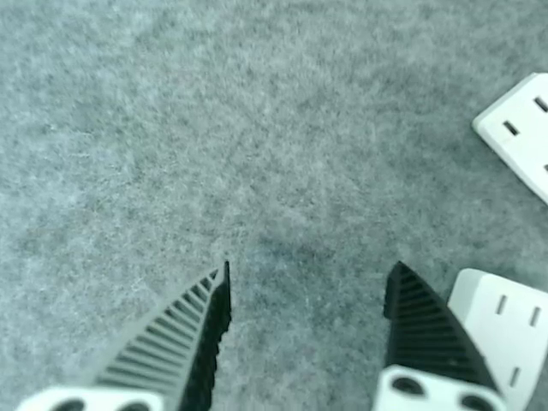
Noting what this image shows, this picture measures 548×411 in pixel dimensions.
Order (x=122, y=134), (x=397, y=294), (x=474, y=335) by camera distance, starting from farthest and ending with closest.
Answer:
(x=122, y=134), (x=474, y=335), (x=397, y=294)

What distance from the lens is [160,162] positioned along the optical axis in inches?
6.15

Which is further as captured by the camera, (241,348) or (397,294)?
(241,348)

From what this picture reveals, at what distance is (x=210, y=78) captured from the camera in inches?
6.30

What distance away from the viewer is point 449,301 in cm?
15.5

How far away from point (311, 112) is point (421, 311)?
0.303 feet

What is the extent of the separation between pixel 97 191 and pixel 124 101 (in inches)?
1.50

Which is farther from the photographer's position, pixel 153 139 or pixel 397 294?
pixel 153 139

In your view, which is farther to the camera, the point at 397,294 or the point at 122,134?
the point at 122,134

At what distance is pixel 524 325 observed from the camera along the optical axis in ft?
0.440

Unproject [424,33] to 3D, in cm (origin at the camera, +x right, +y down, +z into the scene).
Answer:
(6.5, -7.4, 16.8)

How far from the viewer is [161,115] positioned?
15.8 centimetres

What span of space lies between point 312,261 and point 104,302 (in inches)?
3.22

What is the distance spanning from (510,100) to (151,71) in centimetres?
13.8

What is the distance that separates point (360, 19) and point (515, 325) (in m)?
0.134

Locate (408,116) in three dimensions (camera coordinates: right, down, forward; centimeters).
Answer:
(5.7, -3.7, 16.3)

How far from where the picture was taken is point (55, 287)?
0.149 metres

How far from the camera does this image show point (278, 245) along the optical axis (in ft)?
0.508

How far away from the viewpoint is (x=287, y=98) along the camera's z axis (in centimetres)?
16.1

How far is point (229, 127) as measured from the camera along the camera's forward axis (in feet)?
0.520

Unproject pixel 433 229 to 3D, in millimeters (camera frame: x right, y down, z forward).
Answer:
(66, 10, 158)

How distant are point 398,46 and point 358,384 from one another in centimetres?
14.0

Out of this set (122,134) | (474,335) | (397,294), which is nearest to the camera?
(397,294)
